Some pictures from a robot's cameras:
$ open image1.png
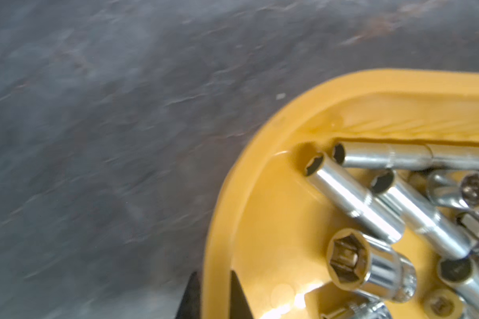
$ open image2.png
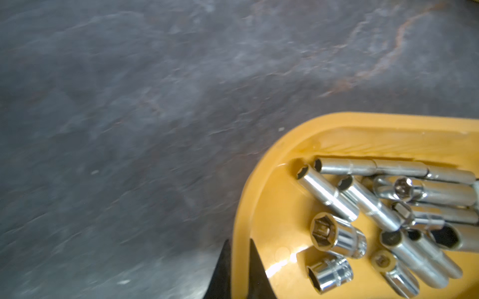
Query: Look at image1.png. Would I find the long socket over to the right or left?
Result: right
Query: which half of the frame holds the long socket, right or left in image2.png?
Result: right
